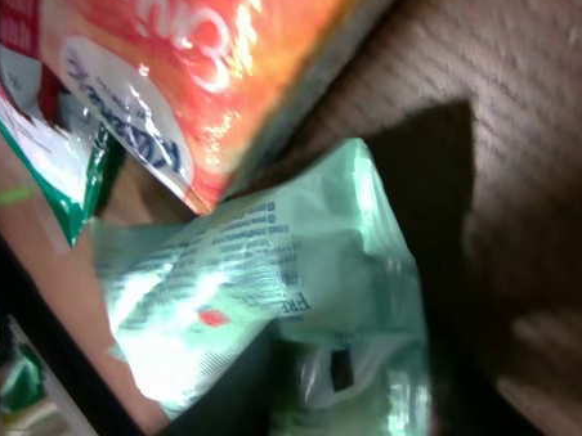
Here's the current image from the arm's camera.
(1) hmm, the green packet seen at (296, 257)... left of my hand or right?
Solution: Left, as far as I can tell.
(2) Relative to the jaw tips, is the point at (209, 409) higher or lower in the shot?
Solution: In the shot, the point at (209, 409) appears lower than the jaw tips.
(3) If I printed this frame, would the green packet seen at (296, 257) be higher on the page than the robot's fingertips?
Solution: Yes.
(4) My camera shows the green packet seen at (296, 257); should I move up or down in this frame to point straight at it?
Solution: Head up to aim at the green packet seen at (296, 257).
